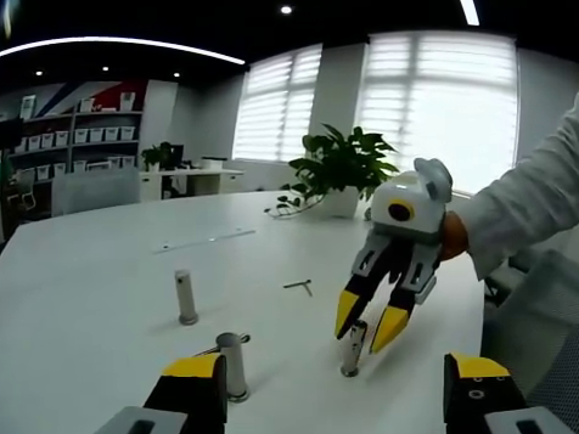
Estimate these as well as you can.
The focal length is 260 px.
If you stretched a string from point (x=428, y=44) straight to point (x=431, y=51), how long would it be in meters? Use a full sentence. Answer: distance from point (x=428, y=44) to point (x=431, y=51) is roughly 0.11 meters
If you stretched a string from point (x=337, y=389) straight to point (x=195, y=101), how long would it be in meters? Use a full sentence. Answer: distance from point (x=337, y=389) to point (x=195, y=101) is roughly 6.12 meters
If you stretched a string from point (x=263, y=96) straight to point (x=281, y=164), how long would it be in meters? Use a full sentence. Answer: distance from point (x=263, y=96) to point (x=281, y=164) is roughly 1.30 meters
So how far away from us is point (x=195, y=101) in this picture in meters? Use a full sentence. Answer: The camera sees point (x=195, y=101) at a depth of 5.15 meters.
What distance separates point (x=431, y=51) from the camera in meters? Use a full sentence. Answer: From the look of it, point (x=431, y=51) is 2.00 meters from the camera.
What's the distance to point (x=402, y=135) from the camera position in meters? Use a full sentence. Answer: The camera is separated from point (x=402, y=135) by 2.33 meters.
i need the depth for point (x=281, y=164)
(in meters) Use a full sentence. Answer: In this image, the depth of point (x=281, y=164) is roughly 3.49 meters.
